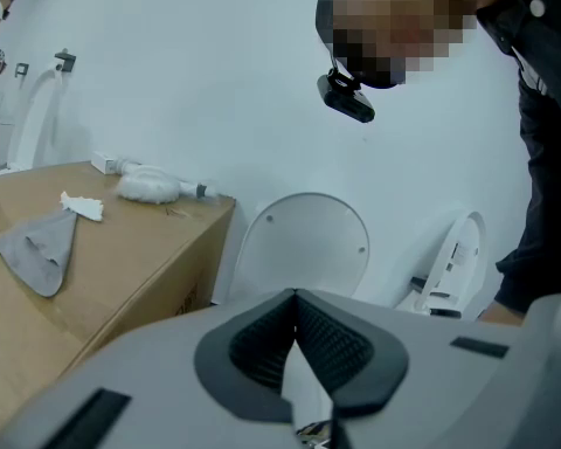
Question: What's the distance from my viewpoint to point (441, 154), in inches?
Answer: The depth is 22.3 in.

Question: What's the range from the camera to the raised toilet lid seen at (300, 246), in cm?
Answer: The raised toilet lid seen at (300, 246) sits about 46.6 cm away.

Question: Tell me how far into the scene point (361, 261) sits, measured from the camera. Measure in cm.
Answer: Approximately 47.7 cm.

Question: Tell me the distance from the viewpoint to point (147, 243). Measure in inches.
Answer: 11.6 in, roughly.

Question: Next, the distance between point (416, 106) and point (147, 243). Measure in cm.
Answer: Around 97.0 cm, point to point.

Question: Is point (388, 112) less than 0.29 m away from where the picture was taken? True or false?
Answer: False.

